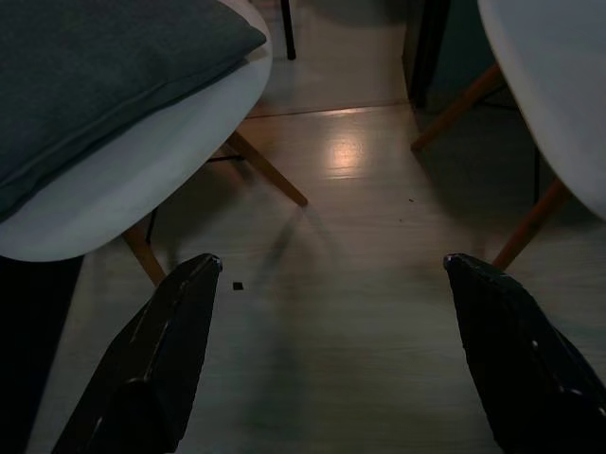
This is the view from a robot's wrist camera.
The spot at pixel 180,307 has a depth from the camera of 8.0 centimetres.
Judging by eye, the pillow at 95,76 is 39.9 centimetres from the camera.
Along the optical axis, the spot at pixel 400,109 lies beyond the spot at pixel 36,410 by 18.2 centimetres.
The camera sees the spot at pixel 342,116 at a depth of 100.5 centimetres.
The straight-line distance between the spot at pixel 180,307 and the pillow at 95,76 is 41.2 centimetres.
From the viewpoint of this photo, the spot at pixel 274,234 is 88.4 centimetres away.
